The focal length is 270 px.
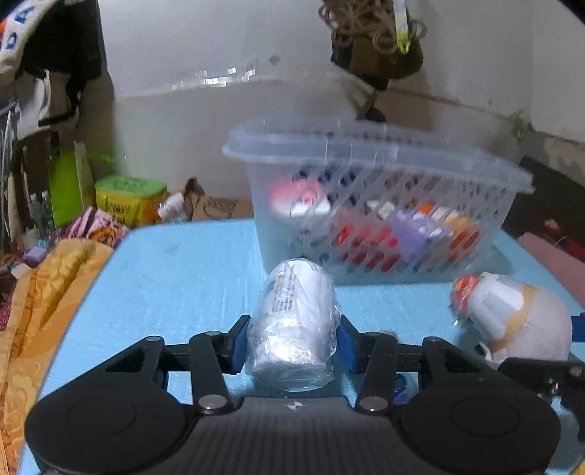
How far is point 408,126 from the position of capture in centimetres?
87.3

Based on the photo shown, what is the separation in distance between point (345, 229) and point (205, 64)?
35.07 inches

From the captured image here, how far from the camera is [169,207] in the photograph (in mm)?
893

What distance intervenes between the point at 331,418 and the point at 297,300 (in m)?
0.077

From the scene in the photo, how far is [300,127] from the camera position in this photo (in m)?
0.307

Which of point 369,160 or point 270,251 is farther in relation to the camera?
point 270,251

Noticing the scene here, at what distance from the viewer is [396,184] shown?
0.178 meters

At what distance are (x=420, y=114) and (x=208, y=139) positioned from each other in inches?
31.14

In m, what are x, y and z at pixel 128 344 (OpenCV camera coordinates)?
(-0.127, 0.066, 0.178)

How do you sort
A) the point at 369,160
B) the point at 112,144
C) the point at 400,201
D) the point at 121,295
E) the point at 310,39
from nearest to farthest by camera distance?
the point at 369,160
the point at 400,201
the point at 121,295
the point at 310,39
the point at 112,144

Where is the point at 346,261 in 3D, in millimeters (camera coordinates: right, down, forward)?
(46, 2, 225)

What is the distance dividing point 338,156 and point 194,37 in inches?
36.70

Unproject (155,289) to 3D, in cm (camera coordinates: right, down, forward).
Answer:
(-12.7, 2.9, 23.2)

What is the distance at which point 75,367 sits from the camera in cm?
14.9

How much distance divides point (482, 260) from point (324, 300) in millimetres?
270

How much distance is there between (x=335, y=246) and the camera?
0.707 feet

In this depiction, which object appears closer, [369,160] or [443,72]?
[369,160]

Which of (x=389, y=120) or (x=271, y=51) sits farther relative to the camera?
(x=389, y=120)

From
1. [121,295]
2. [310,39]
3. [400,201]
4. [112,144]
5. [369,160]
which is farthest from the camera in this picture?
[112,144]

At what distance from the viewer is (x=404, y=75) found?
60.8 centimetres

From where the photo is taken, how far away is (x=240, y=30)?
666 mm

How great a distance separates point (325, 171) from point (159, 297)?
6.94 inches

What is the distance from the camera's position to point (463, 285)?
20.0 cm
